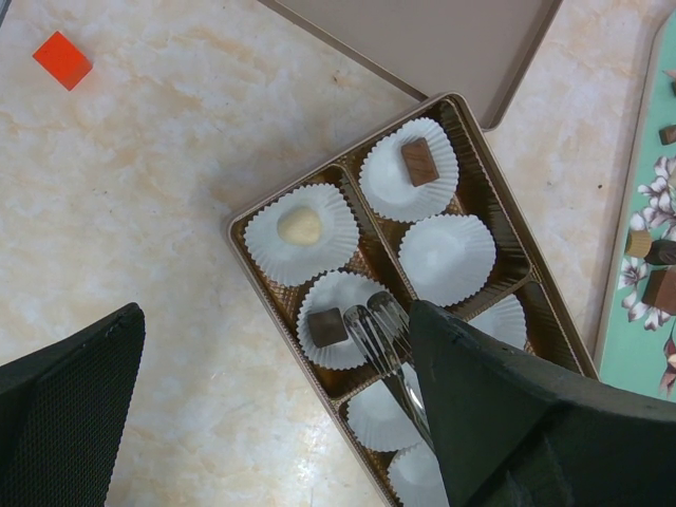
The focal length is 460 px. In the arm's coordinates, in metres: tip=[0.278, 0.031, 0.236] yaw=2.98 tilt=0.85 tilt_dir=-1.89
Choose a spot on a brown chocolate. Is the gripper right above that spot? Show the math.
Brown chocolate: at (672, 289)
Going straight down, the gripper lands at: (228, 268)
Error right in the image ≈ 0.404 m
Error up in the image ≈ -0.022 m
Image right, in the arm's axes = (cos(yaw), sin(yaw)) = (cos(2.98), sin(2.98)) = (-0.987, 0.161)
Image up, in the arm's axes = (-sin(yaw), cos(yaw)) = (-0.161, -0.987)
Move = error right · image right + error up · image up = 0.404 · (-0.987, 0.161) + (-0.022) · (-0.161, -0.987) = (-0.395, 0.087) m
Goal = tip + move = (0.278, 0.031) + (-0.395, 0.087) = (-0.117, 0.118) m
Distance to move = √((-0.395)² + 0.087²) = 0.404 m
Lined up (within 0.02 m)? 0.404 ≥ 0.02, so no
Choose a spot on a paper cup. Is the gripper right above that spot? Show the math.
Paper cup: at (448, 248)
Going straight down, the gripper lands at: (228, 268)
Error right in the image ≈ 0.180 m
Error up in the image ≈ 0.016 m
Image right, in the arm's axes = (cos(yaw), sin(yaw)) = (cos(2.98), sin(2.98)) = (-0.987, 0.161)
Image up, in the arm's axes = (-sin(yaw), cos(yaw)) = (-0.161, -0.987)
Move = error right · image right + error up · image up = 0.180 · (-0.987, 0.161) + 0.016 · (-0.161, -0.987) = (-0.180, 0.013) m
Goal = tip + move = (0.278, 0.031) + (-0.180, 0.013) = (0.098, 0.044) m
Distance to move = √((-0.180)² + 0.013²) = 0.180 m
Lined up (within 0.02 m)? 0.180 ≥ 0.02, so no
